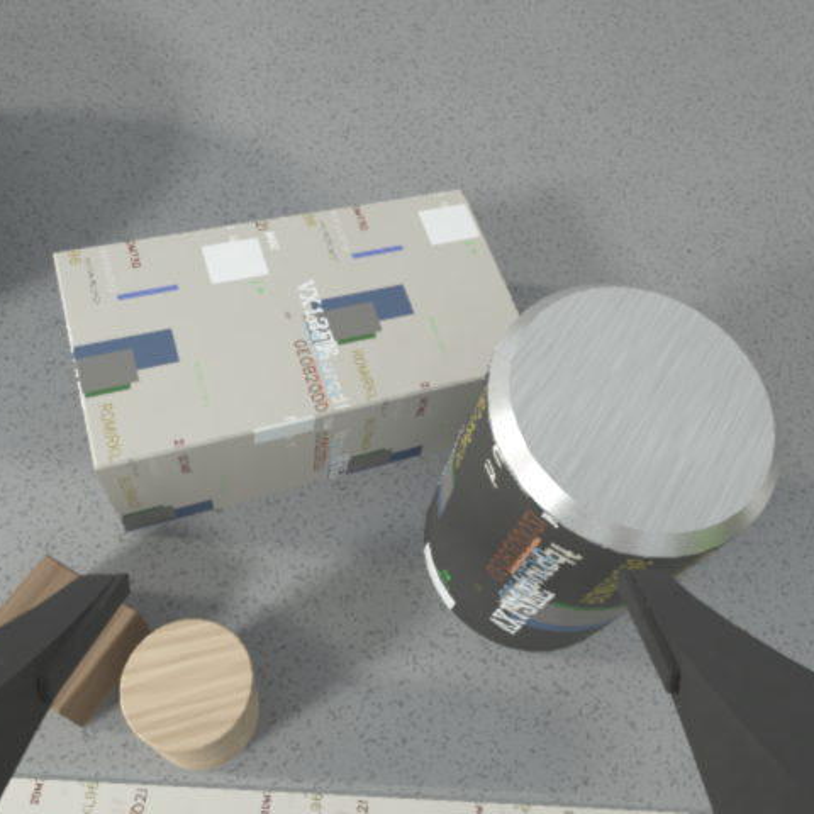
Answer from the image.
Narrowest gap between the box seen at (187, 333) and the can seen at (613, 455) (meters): 0.007
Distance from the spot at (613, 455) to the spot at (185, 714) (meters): 0.119
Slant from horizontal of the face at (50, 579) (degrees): 0
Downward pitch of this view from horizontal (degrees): 61
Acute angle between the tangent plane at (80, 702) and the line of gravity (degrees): 0
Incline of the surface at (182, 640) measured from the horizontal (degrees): 0
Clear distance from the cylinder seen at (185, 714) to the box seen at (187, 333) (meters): 0.047
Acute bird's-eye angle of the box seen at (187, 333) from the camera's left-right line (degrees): 19
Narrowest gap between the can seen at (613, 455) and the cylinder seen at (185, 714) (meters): 0.064
